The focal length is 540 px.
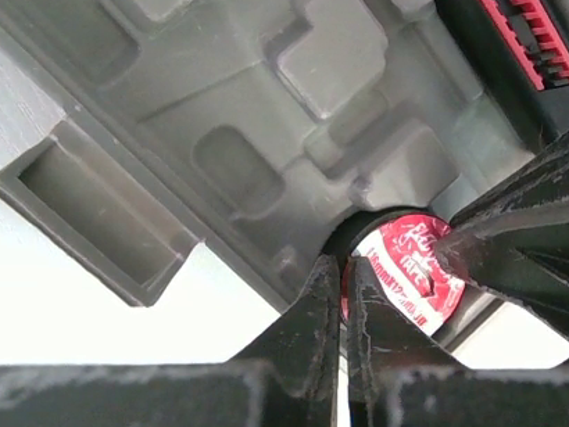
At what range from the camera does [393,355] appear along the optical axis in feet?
0.26

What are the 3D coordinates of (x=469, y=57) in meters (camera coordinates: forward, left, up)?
(0.143, -0.051, 0.043)

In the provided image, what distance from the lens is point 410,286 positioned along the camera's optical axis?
149 millimetres

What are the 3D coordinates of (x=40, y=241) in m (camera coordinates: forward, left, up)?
(0.142, 0.060, -0.007)

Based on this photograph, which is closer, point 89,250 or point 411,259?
point 89,250

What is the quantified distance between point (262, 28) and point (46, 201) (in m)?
0.06

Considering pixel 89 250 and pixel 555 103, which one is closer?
pixel 89 250

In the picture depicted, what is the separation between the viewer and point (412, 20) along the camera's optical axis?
0.448 ft

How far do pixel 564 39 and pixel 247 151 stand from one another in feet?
0.30

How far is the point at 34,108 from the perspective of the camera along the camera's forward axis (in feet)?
0.43

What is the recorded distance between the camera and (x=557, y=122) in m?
0.14

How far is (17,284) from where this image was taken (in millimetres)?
144

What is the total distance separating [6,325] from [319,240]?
83mm

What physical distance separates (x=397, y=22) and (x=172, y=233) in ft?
0.25

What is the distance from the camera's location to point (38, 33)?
121mm

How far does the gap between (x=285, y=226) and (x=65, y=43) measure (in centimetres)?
6.8

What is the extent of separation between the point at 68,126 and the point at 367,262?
0.07 m

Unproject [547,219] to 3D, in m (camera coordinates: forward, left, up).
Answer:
(0.098, -0.050, -0.001)

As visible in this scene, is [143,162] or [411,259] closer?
[143,162]

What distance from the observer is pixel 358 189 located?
0.480 feet

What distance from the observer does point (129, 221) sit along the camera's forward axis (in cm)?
12.2
